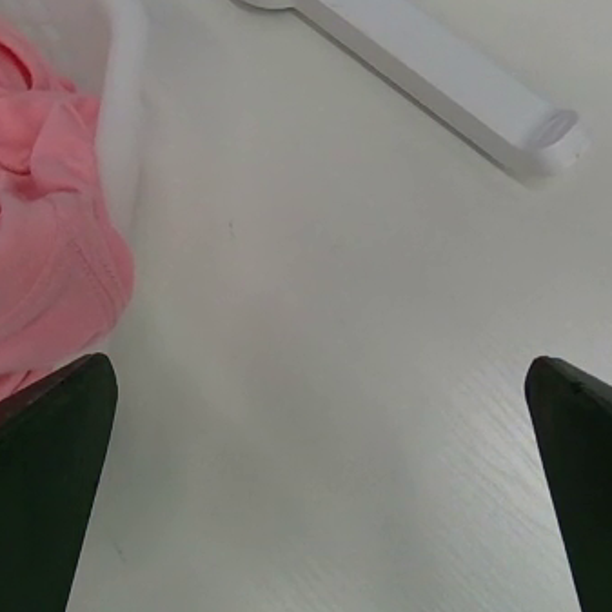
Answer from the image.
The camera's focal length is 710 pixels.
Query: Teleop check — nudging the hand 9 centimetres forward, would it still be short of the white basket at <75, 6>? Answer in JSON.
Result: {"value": true}
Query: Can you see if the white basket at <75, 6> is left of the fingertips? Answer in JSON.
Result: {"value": true}
